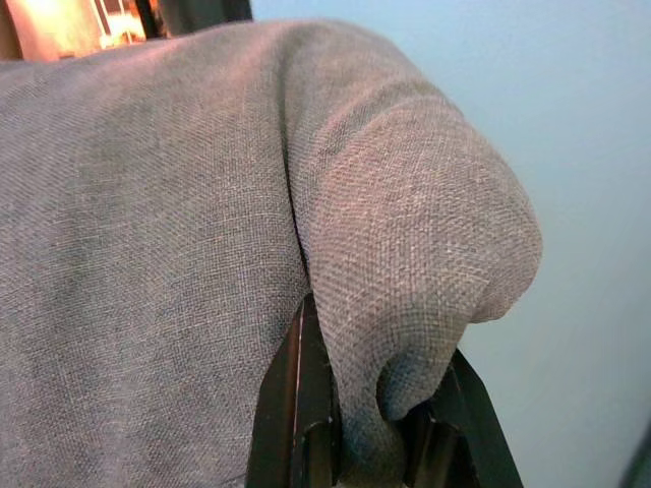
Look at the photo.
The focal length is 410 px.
Who's closer to the camera, the surface at [439, 433] or the surface at [576, 106]?
Answer: It's the surface at [439, 433].
Work out how far the surface at [285, 209] is from the camera's viewpoint.
Answer: Maybe 0.104 m.
Tell me by how much the surface at [530, 72] is farther from the camera than the surface at [245, 379].
Answer: About 0.227 m further away.
What's the depth to the surface at [388, 164]?
Answer: Around 0.082 m.
what depth is the surface at [100, 470] at
Answer: Maybe 0.095 m.
Between the surface at [439, 433] and the surface at [576, 106], how far is it?
Answer: Somewhere around 0.346 m.
